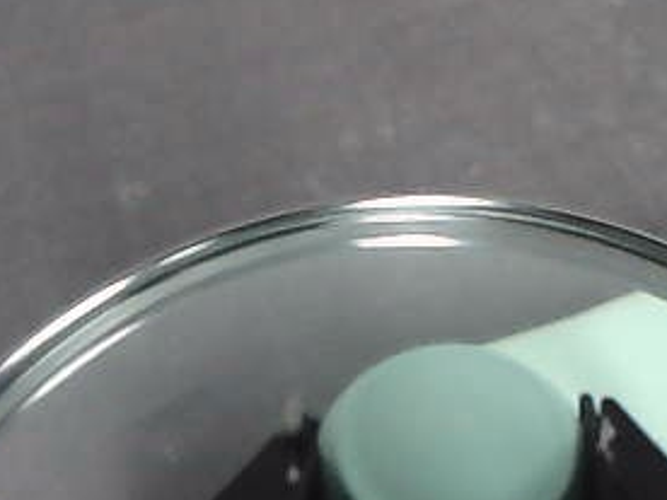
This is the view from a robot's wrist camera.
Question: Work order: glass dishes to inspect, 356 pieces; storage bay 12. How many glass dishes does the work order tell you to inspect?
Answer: The work order says to inspect 356 pieces.

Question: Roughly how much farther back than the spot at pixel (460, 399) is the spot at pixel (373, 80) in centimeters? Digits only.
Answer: 42.0

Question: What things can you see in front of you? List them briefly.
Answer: Clear round glass-like item, pale green objects, black gripper fingers, grey surface

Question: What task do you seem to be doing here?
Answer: I seem to be handling a pale green object at a clear, round glass-like dish or lid.

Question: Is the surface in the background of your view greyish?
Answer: Yes, it's greyish.

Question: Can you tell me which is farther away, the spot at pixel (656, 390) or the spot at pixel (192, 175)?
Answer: spot at pixel (192, 175)

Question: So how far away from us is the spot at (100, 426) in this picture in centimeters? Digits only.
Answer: 17.3

